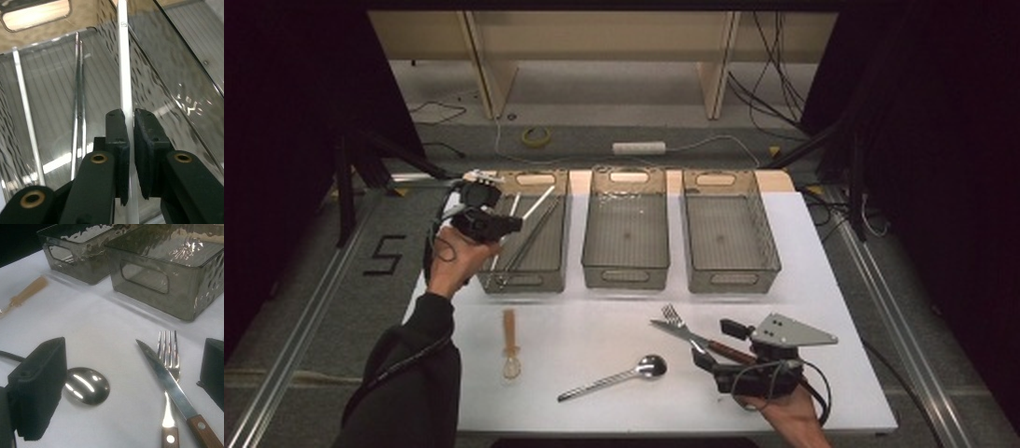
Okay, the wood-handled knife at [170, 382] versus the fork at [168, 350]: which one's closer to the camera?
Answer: The wood-handled knife
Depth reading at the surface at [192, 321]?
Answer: Roughly 0.262m
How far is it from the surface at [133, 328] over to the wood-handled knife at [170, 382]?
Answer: Roughly 0.095m
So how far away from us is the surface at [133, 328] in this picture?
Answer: Roughly 0.269m
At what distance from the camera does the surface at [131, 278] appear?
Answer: Roughly 0.291m
